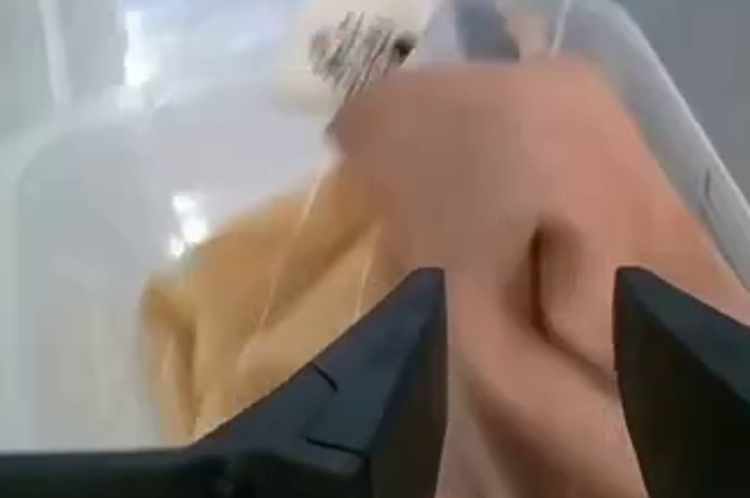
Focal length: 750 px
Is the pink towel at pixel x=504, y=192 less than 0.07 meters from the gripper's fingertips? (Y/N)

N.

